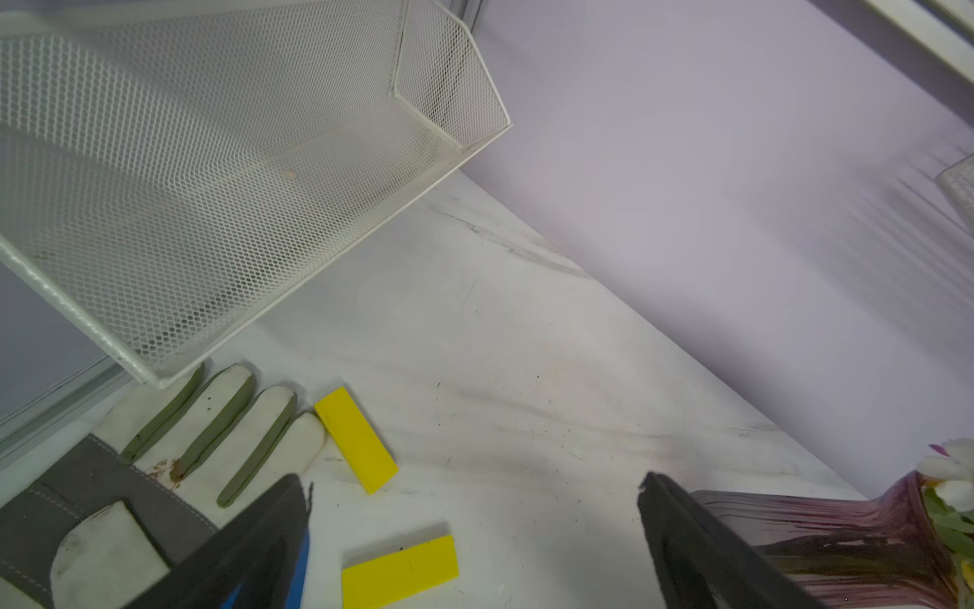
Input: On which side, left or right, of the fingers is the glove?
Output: In this image, the glove sits on the gripper's left.
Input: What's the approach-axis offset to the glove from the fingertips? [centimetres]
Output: The glove lies ahead of the gripper tips, along the gripper axis, by 12.8 cm.
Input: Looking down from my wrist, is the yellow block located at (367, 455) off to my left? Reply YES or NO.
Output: YES
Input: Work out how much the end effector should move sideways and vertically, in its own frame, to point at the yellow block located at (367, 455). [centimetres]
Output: The alignment correction needed for the yellow block located at (367, 455) in the gripper frame is 10.1 cm left and 16.8 cm down.
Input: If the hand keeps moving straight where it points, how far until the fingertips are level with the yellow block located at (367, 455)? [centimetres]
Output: Ignoring sideways offset, the yellow block located at (367, 455) is ahead of the fingertips along the gripper's axis by 15.4 cm.
